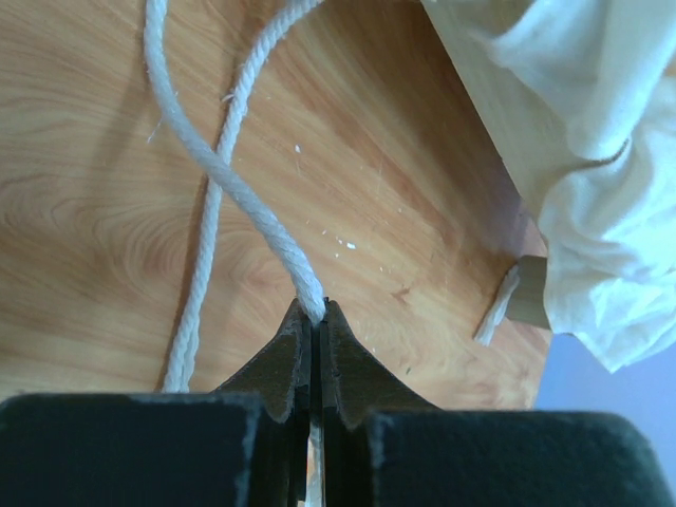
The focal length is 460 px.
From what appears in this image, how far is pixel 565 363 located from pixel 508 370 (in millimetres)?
242

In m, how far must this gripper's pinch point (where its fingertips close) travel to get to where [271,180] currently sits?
0.082

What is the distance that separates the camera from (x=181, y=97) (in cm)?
16.6

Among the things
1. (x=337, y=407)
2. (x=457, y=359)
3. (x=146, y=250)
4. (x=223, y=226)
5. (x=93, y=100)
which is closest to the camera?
(x=337, y=407)

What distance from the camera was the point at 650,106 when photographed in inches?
6.61

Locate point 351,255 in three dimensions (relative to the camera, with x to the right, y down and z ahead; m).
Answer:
(0.007, 0.001, 0.266)

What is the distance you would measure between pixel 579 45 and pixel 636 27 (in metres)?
0.015

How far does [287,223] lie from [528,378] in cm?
55.3

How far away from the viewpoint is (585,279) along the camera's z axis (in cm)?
29.7

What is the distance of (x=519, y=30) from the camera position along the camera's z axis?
0.127m

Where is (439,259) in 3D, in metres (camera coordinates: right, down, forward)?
(0.079, 0.005, 0.360)

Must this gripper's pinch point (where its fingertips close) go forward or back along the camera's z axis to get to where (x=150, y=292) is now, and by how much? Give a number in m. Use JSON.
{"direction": "forward", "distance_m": 0.019}

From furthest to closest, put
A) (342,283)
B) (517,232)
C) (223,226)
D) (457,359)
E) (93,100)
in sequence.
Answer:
(517,232)
(457,359)
(342,283)
(223,226)
(93,100)

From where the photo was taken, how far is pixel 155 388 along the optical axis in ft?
0.577

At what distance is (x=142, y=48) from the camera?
151mm

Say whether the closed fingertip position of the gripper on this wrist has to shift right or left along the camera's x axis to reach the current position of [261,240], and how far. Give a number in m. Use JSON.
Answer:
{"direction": "left", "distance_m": 0.028}

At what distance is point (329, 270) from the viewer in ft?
0.823

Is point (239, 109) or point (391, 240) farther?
point (391, 240)

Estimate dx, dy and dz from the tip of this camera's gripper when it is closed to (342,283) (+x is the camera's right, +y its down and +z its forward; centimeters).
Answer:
(0.9, -0.1, 11.5)

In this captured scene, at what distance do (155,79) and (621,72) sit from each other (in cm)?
14.2

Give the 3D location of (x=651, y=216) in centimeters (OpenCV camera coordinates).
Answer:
(13.5, -1.6, 20.1)

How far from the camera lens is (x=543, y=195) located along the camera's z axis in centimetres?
23.4

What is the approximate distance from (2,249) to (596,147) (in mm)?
178

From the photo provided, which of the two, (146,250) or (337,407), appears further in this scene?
(146,250)

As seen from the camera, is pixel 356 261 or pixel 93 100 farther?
pixel 356 261

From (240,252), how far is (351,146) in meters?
0.092

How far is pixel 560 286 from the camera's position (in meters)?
0.310
